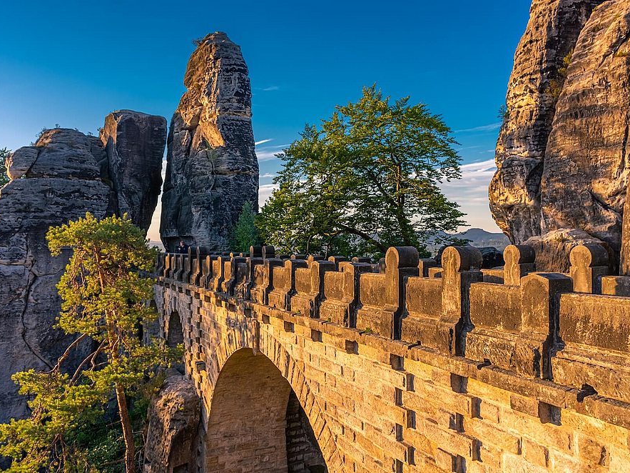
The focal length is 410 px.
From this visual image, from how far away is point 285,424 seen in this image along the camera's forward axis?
13.8m

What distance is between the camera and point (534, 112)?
15.4 meters

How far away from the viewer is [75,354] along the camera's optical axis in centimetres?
2517

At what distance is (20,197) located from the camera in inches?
987

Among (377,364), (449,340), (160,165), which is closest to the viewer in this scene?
(449,340)

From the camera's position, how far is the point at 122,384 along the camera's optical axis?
12.7 metres

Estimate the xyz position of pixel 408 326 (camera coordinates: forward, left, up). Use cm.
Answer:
(535, -119, -116)

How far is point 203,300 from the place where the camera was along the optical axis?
13.7 metres

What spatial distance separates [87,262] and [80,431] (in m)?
12.3

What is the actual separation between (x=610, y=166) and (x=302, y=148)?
13603 millimetres

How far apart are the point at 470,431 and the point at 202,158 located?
28.6 meters

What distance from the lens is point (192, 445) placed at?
13583 millimetres

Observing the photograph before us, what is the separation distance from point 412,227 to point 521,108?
698 cm

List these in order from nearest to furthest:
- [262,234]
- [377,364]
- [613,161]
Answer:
[377,364]
[613,161]
[262,234]

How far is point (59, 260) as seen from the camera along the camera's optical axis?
25104 millimetres

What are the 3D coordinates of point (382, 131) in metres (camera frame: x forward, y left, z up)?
(20.76, -3.33, 5.25)

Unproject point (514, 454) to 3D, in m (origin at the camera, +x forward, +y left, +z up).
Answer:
(4.15, -1.96, -2.15)

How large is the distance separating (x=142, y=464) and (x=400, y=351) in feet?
48.7

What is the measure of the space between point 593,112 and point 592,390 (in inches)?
466

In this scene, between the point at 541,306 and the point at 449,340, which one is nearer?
the point at 541,306

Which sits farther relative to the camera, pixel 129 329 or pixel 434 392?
pixel 129 329

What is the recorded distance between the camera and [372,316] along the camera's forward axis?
5.94 m

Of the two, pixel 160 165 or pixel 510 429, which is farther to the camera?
pixel 160 165
